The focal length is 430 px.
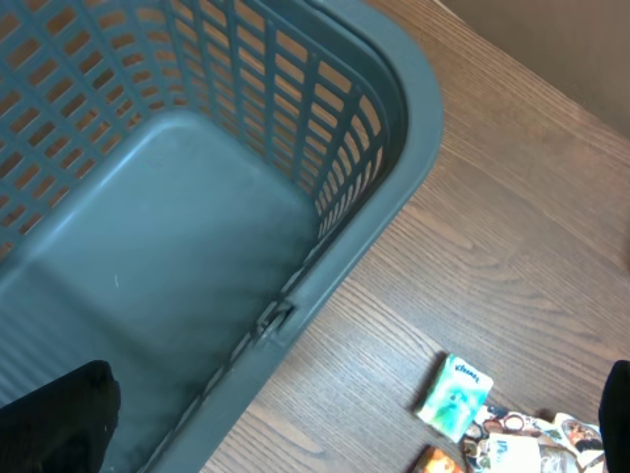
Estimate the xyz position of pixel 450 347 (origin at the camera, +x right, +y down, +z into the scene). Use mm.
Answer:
(153, 125, 472)

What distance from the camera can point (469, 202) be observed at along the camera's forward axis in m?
0.513

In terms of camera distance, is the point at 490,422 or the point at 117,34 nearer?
the point at 117,34

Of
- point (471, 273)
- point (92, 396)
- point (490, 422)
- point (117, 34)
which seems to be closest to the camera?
point (92, 396)

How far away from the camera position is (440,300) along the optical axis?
0.483 metres

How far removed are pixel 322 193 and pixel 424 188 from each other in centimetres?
15.6

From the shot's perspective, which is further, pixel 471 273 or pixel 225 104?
pixel 471 273

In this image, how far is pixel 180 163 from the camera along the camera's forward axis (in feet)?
1.546

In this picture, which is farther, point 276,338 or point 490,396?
point 490,396

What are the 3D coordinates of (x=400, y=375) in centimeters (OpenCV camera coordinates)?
(9.5, 15.2, 46.2)

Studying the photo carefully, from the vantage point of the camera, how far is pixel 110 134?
0.436 m

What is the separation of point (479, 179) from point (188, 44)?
0.361 m

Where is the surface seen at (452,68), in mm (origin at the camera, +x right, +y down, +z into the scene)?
(182, -221, 554)

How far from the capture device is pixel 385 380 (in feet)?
1.509

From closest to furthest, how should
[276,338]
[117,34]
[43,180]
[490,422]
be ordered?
[276,338] → [117,34] → [43,180] → [490,422]

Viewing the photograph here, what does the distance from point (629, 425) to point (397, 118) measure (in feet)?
0.601

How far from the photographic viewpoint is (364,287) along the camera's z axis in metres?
0.482

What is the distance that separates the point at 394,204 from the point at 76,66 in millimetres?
299

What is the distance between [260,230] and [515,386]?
1.090ft

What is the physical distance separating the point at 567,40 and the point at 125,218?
55.7 cm

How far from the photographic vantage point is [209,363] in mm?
427

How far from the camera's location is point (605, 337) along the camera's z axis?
1.586ft

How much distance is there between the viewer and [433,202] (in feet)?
1.673
